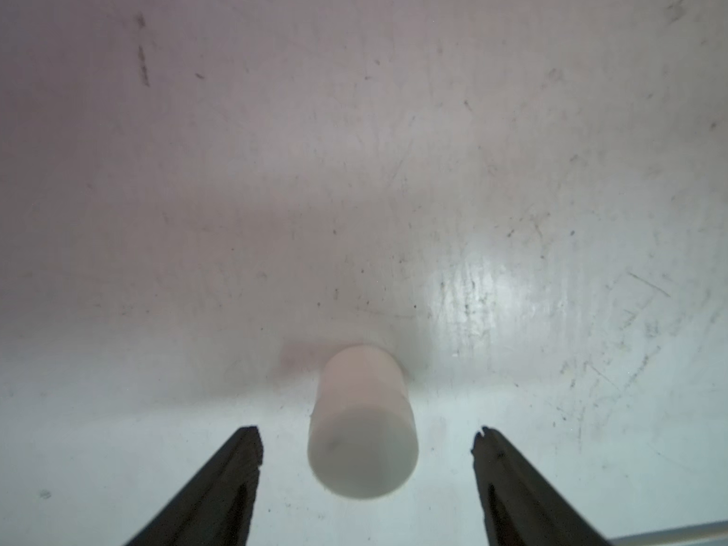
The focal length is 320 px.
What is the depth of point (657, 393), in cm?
13.0
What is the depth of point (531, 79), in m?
0.10
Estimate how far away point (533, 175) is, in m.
0.11
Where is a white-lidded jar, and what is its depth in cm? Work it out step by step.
Position in the image: (361, 448)
Endpoints: (309, 430), (412, 414)
Size in pixels = √((412 - 309)² + (430 - 414)²) = 104 px
Real size ≈ 3.2 cm
Depth = focal length · real size / size in pixels = 320 · 3.2 / 104 = 9.8 cm
